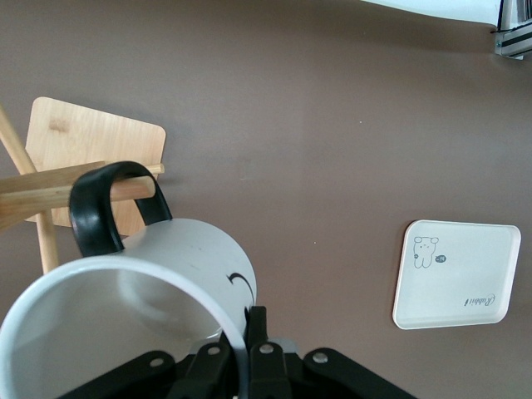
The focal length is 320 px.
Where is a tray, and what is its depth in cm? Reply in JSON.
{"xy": [465, 248], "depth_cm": 65.8}
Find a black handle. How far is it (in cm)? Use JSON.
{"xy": [100, 208], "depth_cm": 12.3}
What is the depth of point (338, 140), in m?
0.547
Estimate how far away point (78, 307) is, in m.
0.161
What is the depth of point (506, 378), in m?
0.743
